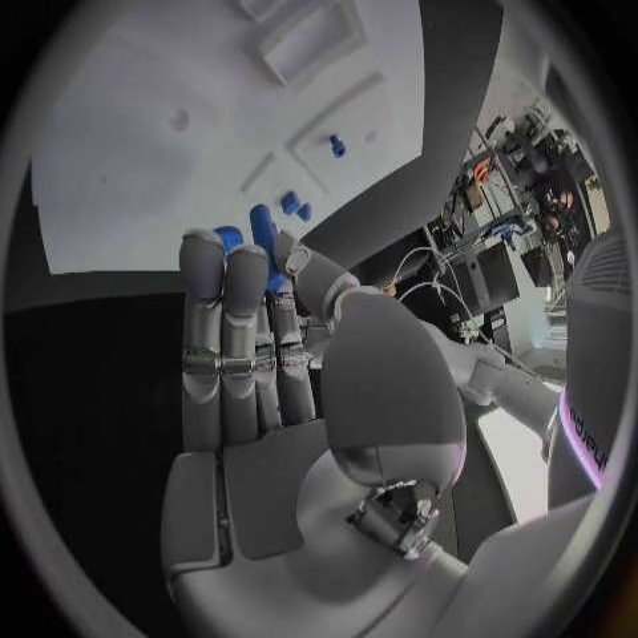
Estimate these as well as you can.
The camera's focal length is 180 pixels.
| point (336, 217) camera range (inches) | 12.9 |
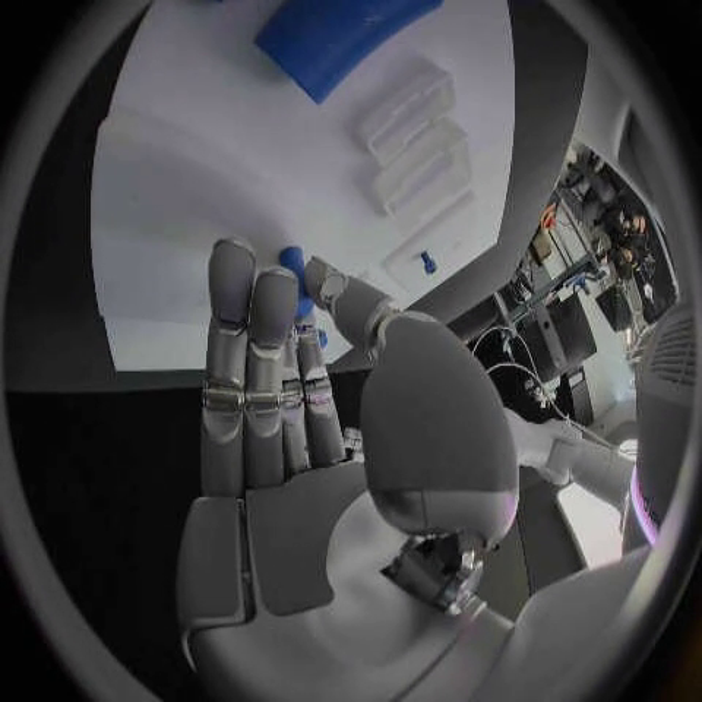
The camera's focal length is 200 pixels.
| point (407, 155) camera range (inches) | 4.0 |
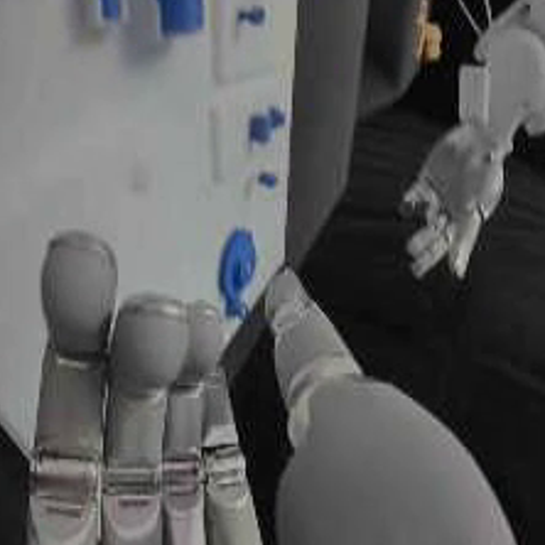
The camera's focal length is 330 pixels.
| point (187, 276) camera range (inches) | 10.8 |
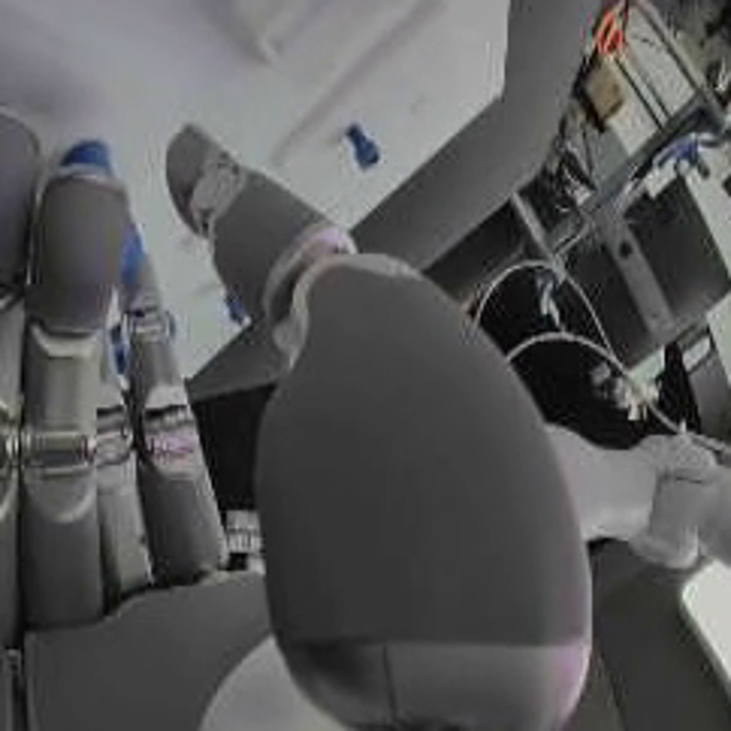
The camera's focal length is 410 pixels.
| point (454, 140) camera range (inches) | 13.5 |
